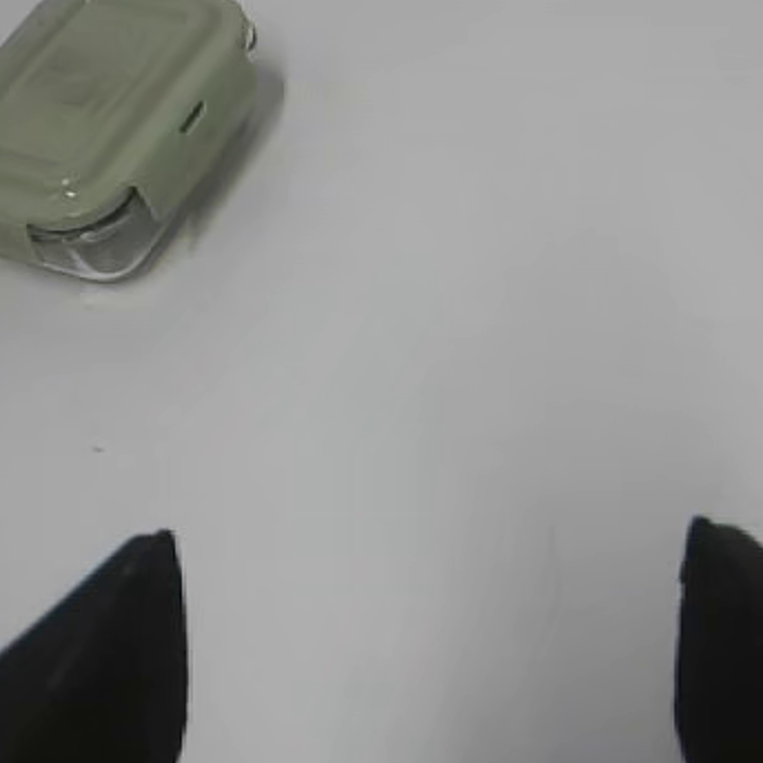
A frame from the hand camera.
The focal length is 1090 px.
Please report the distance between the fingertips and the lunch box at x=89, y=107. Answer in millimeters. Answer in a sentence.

The lunch box at x=89, y=107 is located 350 mm from the end effector's fingertips.

